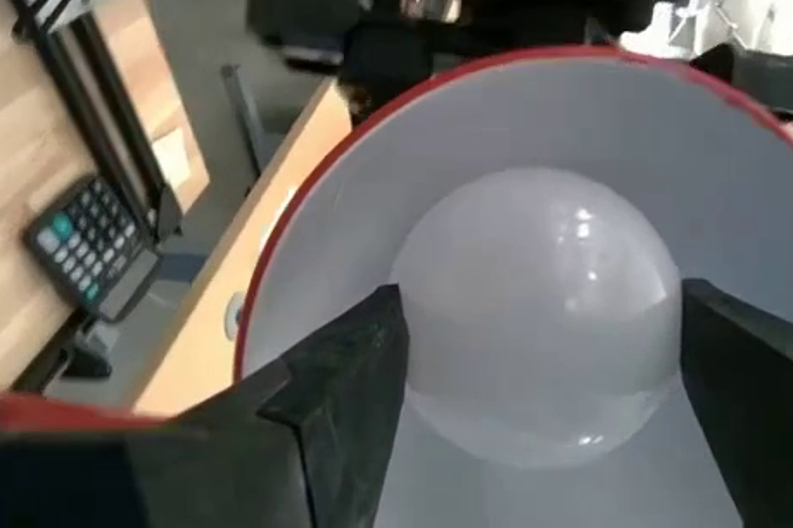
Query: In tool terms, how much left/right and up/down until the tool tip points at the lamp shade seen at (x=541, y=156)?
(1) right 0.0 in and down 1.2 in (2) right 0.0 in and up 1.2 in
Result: 2
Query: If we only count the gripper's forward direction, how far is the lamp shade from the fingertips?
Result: 0.3 in
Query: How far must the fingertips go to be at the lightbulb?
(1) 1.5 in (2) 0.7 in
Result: 2
